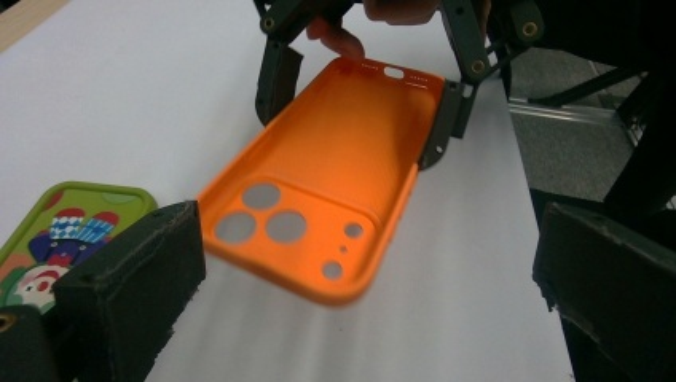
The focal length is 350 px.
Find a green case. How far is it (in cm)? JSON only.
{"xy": [83, 210], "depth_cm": 22.7}
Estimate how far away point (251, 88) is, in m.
0.33
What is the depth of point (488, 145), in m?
0.30
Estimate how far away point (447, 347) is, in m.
0.20
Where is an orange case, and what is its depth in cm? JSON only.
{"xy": [303, 202], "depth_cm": 15.4}
